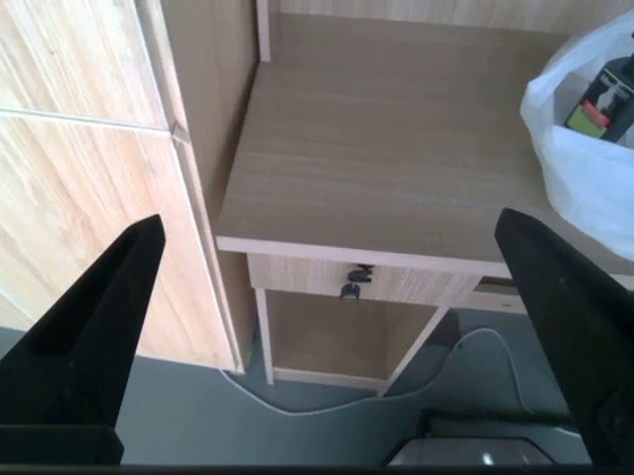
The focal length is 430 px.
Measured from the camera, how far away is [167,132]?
418mm

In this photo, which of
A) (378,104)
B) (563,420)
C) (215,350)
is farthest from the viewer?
(563,420)

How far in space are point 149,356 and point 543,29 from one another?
1.053 m

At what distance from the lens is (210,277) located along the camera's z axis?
2.140 ft

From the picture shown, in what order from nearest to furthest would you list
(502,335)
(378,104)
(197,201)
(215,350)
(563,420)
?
(197,201) → (378,104) → (215,350) → (563,420) → (502,335)

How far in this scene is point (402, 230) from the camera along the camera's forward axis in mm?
508

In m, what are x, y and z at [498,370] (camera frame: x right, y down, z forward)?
(0.465, 0.343, 1.158)

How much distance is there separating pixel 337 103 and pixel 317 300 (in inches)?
23.15

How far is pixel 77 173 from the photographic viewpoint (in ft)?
1.596

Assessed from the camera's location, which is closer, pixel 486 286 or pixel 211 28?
pixel 211 28

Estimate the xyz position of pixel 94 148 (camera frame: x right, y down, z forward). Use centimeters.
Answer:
(-23.5, -9.4, 44.7)

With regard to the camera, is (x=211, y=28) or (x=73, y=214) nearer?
(x=211, y=28)

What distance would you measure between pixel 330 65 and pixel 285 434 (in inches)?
32.23

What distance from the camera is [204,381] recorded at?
1.086 m

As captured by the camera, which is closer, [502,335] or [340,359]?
[340,359]

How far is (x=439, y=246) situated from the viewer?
0.498 m

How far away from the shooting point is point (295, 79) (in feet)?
2.141

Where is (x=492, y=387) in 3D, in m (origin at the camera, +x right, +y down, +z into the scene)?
(0.438, 0.379, 1.131)

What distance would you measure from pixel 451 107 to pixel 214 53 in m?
0.343

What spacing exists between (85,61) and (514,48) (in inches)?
26.15

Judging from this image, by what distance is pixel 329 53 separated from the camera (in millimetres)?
696

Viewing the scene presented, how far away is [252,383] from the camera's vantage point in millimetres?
1094

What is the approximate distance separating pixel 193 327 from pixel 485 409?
744 millimetres
